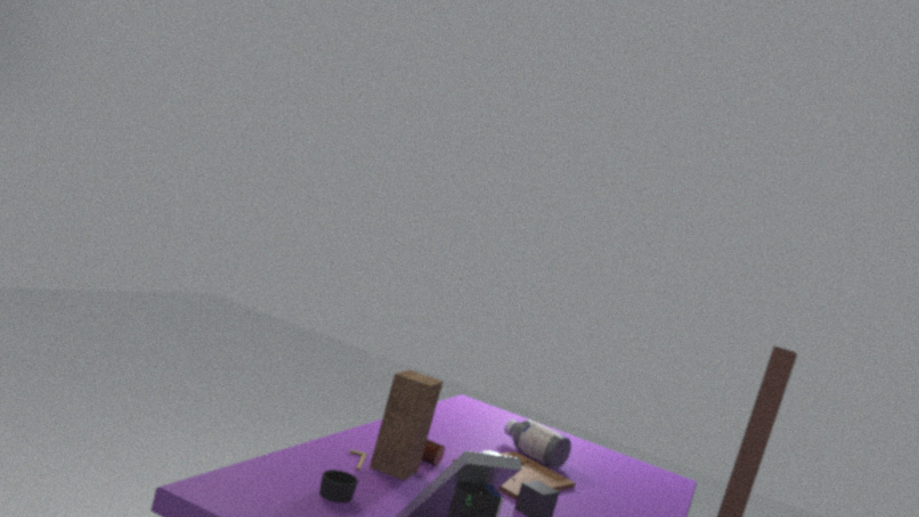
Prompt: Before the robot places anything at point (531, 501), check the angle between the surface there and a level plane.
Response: 90 deg

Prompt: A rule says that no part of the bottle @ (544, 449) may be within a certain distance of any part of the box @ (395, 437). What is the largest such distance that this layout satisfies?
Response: 27 centimetres

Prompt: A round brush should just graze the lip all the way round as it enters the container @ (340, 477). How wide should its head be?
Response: 4 centimetres

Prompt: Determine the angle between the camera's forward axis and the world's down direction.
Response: 87 deg

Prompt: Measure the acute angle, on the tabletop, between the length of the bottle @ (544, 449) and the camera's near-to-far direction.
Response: 46 deg

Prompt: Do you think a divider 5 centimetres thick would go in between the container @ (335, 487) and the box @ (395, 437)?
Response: Yes

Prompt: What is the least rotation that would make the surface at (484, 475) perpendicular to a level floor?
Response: 44 deg

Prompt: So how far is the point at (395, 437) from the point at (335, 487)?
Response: 15 centimetres

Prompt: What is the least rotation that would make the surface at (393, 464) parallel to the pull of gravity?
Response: 0 deg

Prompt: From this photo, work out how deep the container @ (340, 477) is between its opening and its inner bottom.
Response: 2 centimetres

